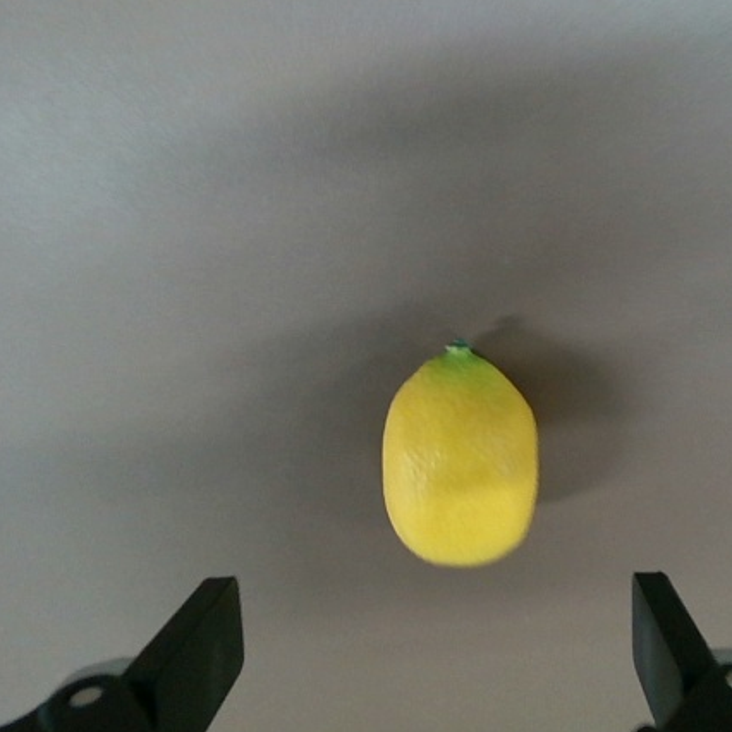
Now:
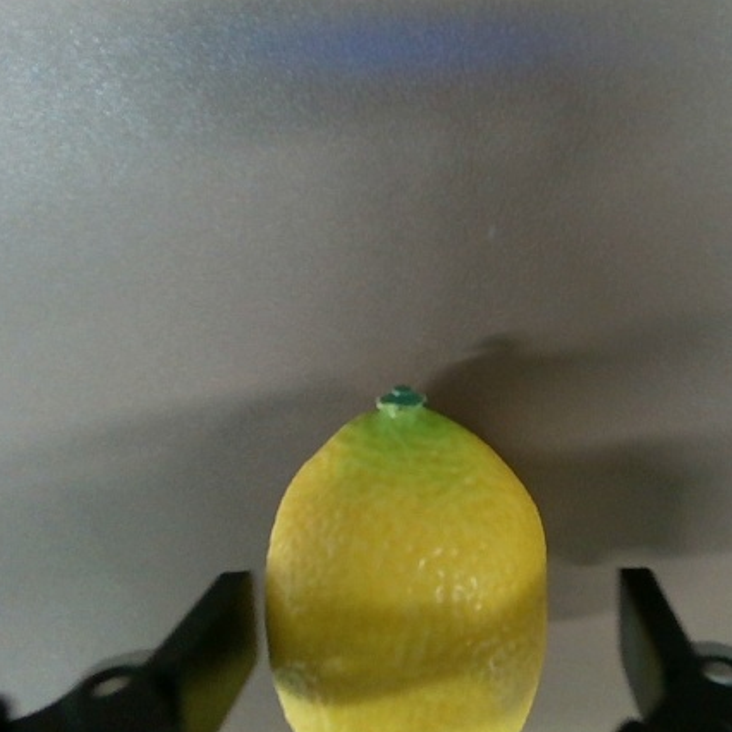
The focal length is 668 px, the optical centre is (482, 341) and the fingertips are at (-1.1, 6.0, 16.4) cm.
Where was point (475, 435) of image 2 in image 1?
[497, 368]
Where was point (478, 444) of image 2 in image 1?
[499, 374]
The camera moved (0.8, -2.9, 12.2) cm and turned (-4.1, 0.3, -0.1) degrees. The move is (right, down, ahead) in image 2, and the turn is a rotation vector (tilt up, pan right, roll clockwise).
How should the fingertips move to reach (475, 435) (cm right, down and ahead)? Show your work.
In image 1: (497, 368)
Lens distortion: small
With the camera's turn undone = (497, 368) rotated by (4.1, -0.3, 0.1) degrees = (493, 320)
Disparity in y = 320 - 435 = -115 px
Pixels from centre = 320 - 341 = -21 px
Depth = (focal length × move down - pixels from centre × move ahead) / disparity = (668 × (-2.9) - (-21) × 12.2) / (-115) = (-1937.2 - (-256.2)) / (-115) = -1681 / (-115) = 14.6 cm
Right of the camera = (x - centre x) × depth / focal length = (475 - 482) × 14.6 / 668 = -0.2 cm
Down from the camera = (y - centre y) × depth / focal length = (435 - 341) × 14.6 / 668 = 2.1 cm
From the fingertips = (right, down, depth) - fingertips = (-0.2, 2.1, 14.6) - (-1.1, 6.0, 16.4) = (0.9, -3.9, -1.8) cm
Between the fingers? no
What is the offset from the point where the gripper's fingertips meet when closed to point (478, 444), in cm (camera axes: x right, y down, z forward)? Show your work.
In image 1: (499, 374)
Lens distortion: small
With the camera's turn undone = (499, 374) rotated by (4.1, -0.3, 0.1) degrees = (495, 326)
Disparity in y = 326 - 444 = -118 px
Pixels from centre = 326 - 341 = -15 px
Depth = (focal length × move down - pixels from centre × move ahead) / disparity = (668 × (-2.9) - (-15) × 12.2) / (-118) = (-1937.2 - (-183)) / (-118) = -1754.2 / (-118) = 14.9 cm
Right of the camera = (x - centre x) × depth / focal length = (478 - 482) × 14.9 / 668 = -0.1 cm
Down from the camera = (y - centre y) × depth / focal length = (444 - 341) × 14.9 / 668 = 2.3 cm
From the fingertips = (right, down, depth) - fingertips = (-0.1, 2.3, 14.9) - (-1.1, 6.0, 16.4) = (1.0, -3.7, -1.5) cm
Between the fingers? no
